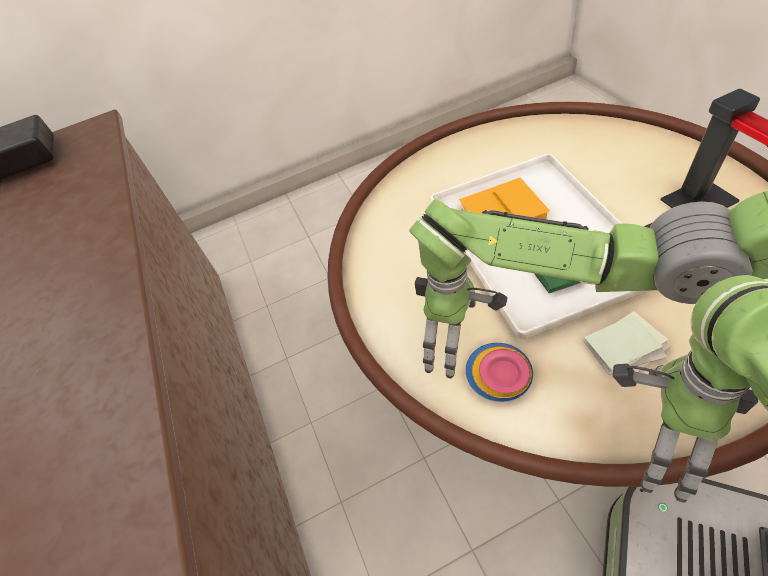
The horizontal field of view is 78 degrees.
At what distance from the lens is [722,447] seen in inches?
29.35

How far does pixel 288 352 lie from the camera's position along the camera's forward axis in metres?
1.890

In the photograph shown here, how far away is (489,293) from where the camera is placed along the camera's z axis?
1.006 metres

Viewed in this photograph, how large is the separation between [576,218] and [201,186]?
1.889m

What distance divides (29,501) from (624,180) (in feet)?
4.502

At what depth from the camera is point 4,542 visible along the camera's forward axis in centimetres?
71.9

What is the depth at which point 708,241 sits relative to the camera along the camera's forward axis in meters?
0.525

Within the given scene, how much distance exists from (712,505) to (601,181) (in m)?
0.825

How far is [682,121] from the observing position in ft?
4.045

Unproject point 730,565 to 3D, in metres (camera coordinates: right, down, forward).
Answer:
(0.775, 0.621, 1.053)

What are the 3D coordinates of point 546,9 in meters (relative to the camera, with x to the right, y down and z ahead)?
(0.863, -1.480, 2.502)

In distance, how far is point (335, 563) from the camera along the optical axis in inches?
55.16

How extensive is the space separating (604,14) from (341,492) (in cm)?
259.0

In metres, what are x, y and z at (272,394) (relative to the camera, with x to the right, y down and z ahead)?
(-0.422, 0.403, 1.784)

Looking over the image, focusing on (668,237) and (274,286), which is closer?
(668,237)

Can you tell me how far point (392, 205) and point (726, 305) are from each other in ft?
2.949

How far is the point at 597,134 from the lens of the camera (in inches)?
50.63

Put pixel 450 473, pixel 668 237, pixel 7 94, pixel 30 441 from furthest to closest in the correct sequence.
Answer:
1. pixel 7 94
2. pixel 450 473
3. pixel 30 441
4. pixel 668 237

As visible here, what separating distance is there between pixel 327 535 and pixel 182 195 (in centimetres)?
173.3

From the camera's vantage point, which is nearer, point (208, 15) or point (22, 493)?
point (22, 493)

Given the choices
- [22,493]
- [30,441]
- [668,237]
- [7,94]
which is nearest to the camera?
[668,237]

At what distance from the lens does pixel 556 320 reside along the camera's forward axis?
0.919m

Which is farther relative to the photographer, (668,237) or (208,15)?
(208,15)
